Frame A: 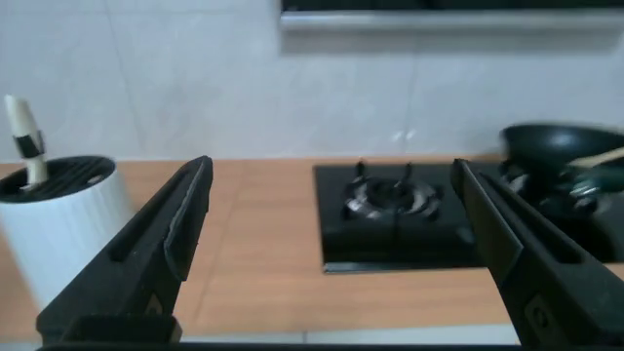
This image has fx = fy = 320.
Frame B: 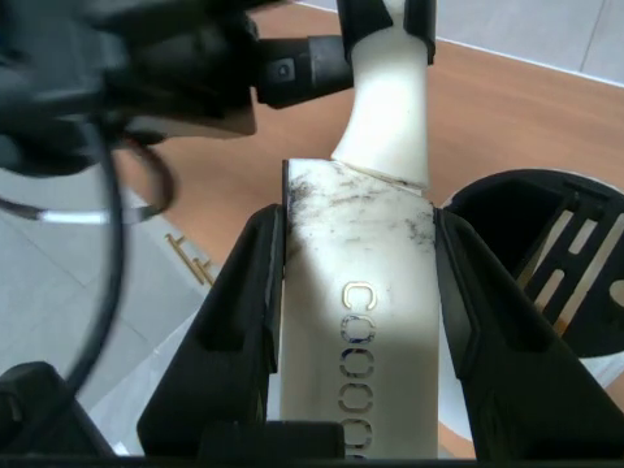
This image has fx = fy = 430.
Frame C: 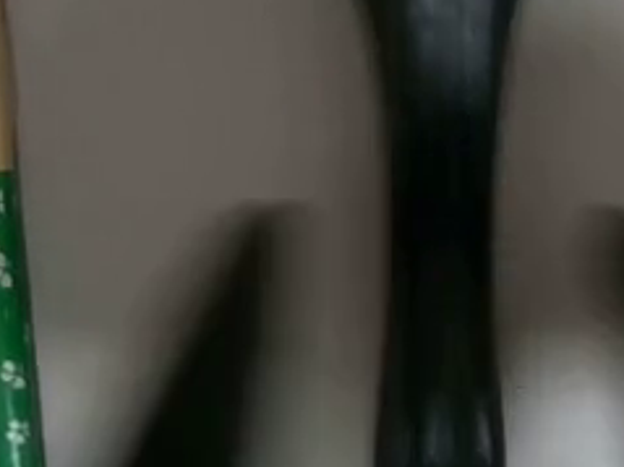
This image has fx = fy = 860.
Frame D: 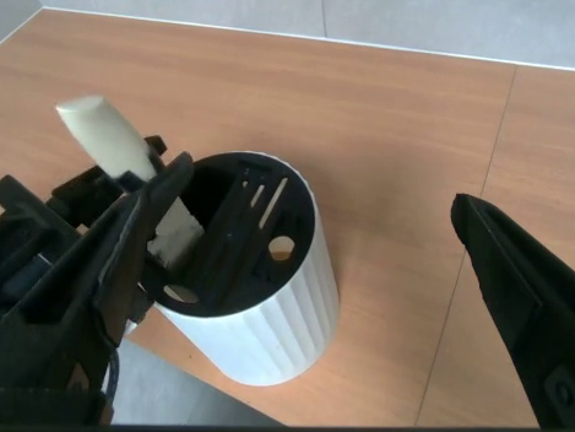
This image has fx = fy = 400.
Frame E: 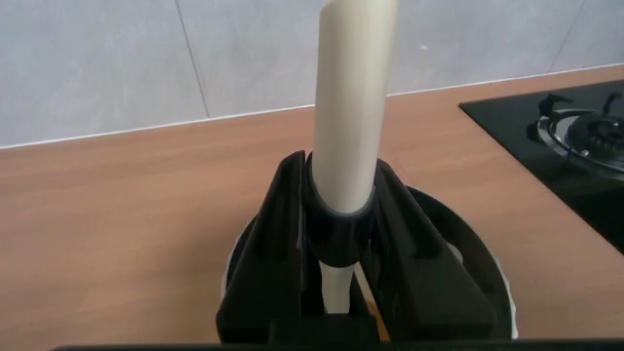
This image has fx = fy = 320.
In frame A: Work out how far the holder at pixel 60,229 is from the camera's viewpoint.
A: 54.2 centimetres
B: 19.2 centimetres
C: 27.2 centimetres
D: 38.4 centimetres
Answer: D
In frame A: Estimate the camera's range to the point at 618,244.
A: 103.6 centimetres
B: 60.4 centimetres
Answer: B
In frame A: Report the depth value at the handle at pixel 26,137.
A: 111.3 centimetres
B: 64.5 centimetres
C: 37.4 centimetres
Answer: C
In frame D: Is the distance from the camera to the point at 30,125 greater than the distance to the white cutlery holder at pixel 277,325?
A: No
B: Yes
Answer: B
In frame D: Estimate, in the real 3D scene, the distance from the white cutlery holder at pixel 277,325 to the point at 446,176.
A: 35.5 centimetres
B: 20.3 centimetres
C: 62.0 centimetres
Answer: A
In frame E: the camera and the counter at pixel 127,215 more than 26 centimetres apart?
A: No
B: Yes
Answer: B
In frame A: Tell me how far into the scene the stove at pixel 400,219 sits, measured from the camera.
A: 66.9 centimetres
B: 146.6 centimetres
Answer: A
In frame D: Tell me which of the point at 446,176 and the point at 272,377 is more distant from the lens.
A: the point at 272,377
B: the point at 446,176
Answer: B
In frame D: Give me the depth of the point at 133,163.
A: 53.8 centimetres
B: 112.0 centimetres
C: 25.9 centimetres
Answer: C
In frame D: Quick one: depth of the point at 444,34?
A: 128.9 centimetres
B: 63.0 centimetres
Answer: B
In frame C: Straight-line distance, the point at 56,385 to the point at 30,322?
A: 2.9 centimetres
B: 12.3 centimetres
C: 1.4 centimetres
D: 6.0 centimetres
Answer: C
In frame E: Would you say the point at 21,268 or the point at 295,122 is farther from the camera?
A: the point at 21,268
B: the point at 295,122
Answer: B
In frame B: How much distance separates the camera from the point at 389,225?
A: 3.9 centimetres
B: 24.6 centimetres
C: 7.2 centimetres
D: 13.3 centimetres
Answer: D
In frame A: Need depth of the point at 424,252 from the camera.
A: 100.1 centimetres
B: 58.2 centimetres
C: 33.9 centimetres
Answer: B
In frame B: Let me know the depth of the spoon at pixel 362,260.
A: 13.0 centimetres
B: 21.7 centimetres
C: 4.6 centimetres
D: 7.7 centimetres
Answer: A
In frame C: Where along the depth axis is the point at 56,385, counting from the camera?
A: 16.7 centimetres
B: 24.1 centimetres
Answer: A
